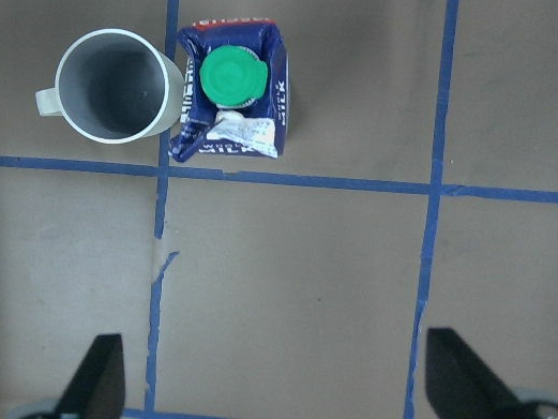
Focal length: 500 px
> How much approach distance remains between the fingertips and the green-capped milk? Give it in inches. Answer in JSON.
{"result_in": 4.0}
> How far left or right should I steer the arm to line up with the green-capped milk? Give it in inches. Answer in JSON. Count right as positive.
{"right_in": -0.5}
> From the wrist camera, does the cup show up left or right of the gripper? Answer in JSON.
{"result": "left"}
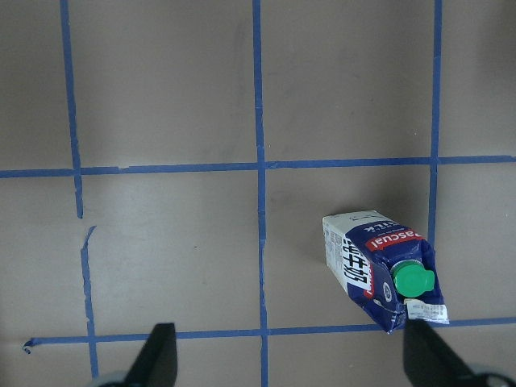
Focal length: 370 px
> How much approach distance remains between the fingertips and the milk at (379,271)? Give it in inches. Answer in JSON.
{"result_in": 7.3}
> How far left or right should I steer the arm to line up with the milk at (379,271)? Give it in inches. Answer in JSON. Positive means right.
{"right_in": 3.9}
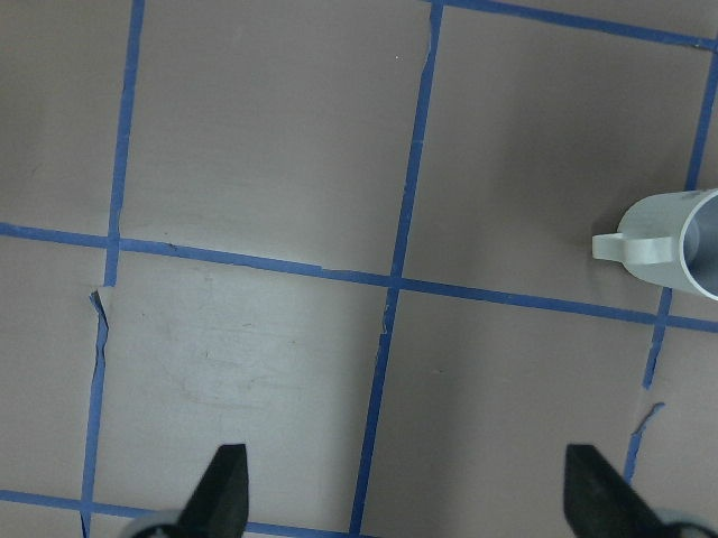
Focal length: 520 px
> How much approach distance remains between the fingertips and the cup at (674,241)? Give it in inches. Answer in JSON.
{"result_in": 8.1}
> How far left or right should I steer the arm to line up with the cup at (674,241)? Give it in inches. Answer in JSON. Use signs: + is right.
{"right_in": 8.1}
